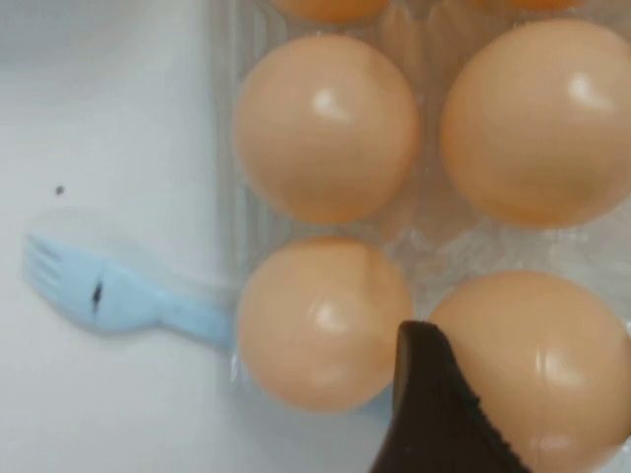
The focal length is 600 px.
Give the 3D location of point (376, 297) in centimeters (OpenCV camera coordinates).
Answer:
(1.5, 1.4, 15.4)

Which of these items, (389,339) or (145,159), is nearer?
(389,339)

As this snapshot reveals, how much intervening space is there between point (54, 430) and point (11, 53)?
0.510 ft

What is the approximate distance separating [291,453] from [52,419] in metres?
0.108

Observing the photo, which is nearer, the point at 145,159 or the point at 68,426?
the point at 145,159

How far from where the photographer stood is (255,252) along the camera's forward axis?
215mm

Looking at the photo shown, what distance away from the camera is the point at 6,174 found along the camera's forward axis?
24.0cm

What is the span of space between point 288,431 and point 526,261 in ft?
0.355

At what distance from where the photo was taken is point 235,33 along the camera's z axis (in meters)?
0.202

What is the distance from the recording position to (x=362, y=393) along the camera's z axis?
0.155 meters

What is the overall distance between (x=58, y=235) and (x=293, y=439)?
0.387 feet

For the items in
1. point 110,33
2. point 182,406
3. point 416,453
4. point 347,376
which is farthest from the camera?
point 182,406

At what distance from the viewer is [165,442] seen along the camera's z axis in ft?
0.802

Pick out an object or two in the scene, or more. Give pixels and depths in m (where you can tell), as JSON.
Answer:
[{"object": "egg", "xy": [552, 366]}, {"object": "pale blue fork", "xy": [100, 290], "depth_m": 0.222}]

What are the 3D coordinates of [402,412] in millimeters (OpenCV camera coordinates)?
(11, 23, 81)

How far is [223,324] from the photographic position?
217 mm

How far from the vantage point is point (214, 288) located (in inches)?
8.71

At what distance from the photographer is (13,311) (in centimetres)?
25.3
